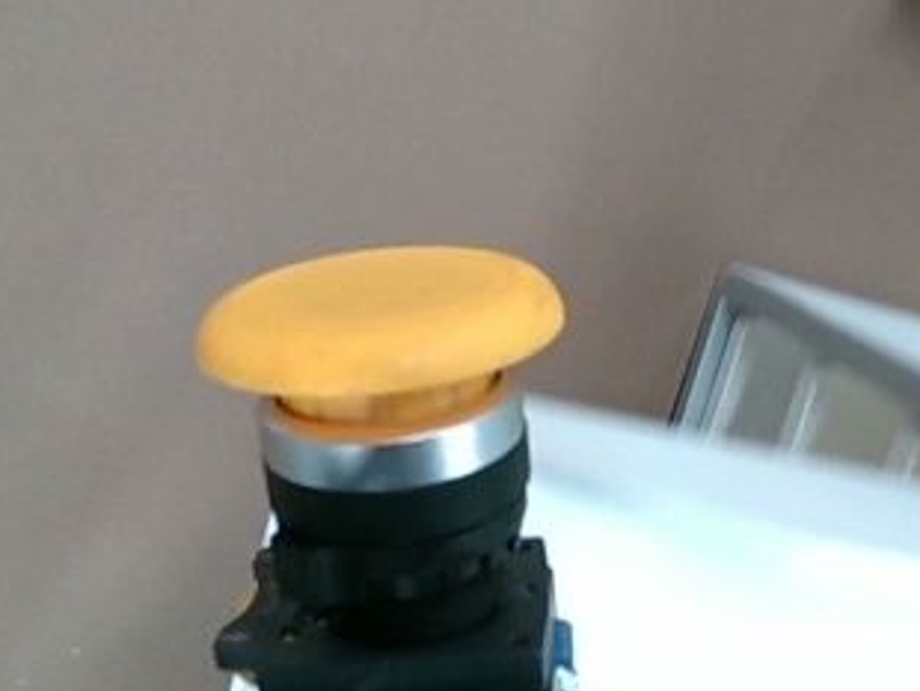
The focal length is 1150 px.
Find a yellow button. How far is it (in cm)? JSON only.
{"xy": [372, 324], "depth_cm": 12.3}
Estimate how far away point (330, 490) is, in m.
0.122
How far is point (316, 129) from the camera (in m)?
0.412
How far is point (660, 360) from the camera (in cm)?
45.7
